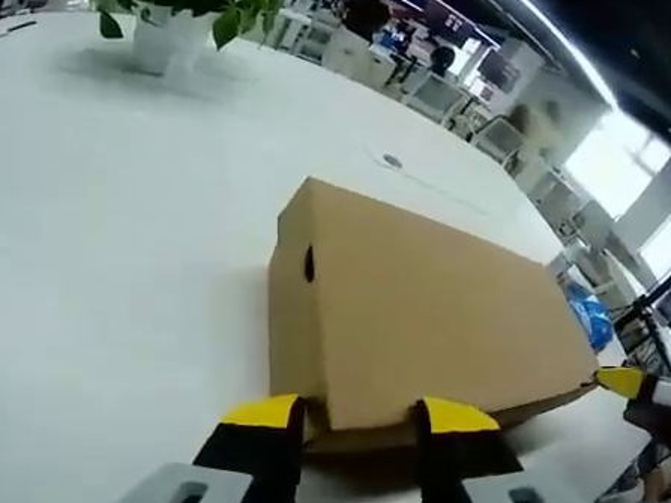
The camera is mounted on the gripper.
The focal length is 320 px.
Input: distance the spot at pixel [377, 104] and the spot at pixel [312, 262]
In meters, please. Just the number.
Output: 0.821
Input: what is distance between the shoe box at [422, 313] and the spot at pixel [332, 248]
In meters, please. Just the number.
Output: 0.055
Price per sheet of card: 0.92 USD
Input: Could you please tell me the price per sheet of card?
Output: The price per sheet of card is 0.92 USD.
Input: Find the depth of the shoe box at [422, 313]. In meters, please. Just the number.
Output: 0.151
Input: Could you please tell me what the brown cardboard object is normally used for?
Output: It is normally used for storing, packing or shipping things.
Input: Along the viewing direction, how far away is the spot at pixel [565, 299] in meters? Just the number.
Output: 0.244
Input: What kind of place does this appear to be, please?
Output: An open-plan office.
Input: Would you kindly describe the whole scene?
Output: A gripper with black and yellow fingertips is at a brown cardboard box on a white tabletop, and the view is tilted. A green plant in a white pot stands near the top left. In the background there are chairs, bright windows and strip lights on a dark ceiling.
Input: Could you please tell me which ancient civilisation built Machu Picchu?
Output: Machu Picchu was built by the Inca civilisation.
